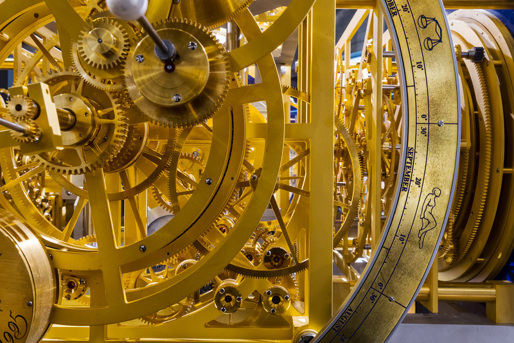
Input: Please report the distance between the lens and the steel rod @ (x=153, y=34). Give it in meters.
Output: Around 0.389 m.
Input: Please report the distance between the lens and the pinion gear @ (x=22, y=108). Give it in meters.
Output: Around 0.415 m.
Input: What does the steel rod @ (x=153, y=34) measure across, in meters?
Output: It's about 0.006 m across.
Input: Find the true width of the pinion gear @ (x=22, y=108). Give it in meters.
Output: Roughly 0.025 m.
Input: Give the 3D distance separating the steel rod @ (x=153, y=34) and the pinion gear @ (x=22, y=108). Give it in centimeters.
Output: Roughly 12.1 cm in a straight line.
